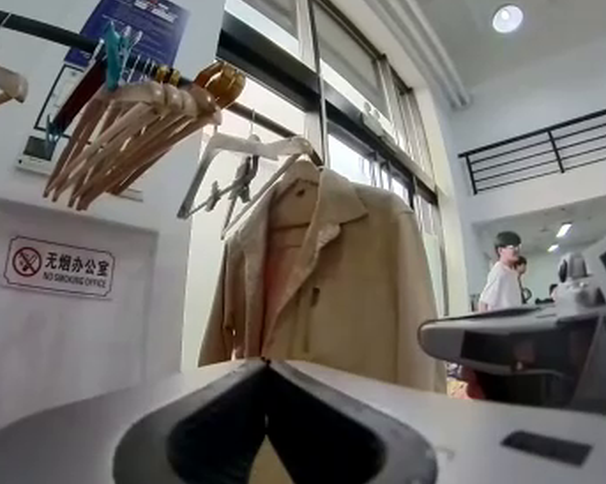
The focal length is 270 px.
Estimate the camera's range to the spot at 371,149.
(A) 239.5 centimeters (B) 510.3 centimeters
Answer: A
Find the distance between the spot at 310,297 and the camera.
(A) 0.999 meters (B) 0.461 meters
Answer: B
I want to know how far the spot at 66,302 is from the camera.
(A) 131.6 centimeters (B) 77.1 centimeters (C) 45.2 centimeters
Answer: C
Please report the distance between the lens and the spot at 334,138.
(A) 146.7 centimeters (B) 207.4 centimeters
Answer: B
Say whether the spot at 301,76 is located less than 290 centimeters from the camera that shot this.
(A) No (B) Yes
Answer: B
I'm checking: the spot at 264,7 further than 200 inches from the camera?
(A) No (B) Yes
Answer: A
